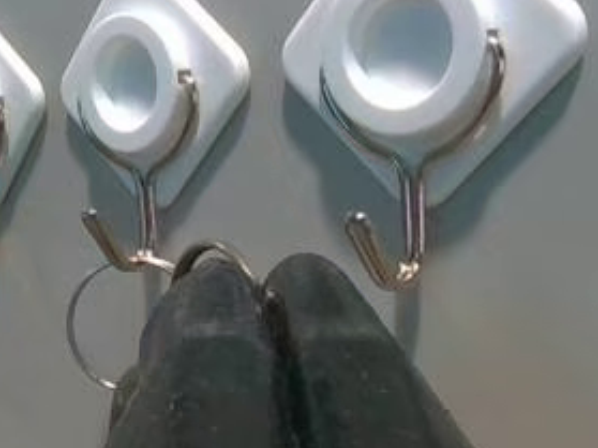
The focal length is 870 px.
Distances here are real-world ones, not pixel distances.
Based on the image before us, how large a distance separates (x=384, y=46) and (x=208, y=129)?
42mm

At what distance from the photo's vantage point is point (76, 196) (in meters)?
0.199

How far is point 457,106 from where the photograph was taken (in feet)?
0.444

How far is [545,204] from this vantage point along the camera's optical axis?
0.454ft

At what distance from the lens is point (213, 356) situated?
0.234 ft

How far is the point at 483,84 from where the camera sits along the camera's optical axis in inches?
5.29

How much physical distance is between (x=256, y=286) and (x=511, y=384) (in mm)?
65

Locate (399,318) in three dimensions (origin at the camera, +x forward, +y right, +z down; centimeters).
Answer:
(15.3, 1.7, 1.6)

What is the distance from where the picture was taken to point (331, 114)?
6.07 inches

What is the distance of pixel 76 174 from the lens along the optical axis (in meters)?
0.198

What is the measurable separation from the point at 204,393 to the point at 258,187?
10.6 cm

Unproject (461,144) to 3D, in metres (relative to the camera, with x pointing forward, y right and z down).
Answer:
(0.140, 0.025, -0.012)

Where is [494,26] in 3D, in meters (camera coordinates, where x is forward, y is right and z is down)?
(0.136, 0.029, -0.030)

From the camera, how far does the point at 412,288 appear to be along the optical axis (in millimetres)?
152

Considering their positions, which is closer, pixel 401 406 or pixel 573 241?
pixel 401 406

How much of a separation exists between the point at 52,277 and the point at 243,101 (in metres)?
0.071

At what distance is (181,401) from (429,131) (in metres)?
0.083

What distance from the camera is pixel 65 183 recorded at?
0.201 metres

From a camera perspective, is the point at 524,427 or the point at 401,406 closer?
the point at 401,406

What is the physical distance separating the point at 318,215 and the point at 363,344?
0.285 ft
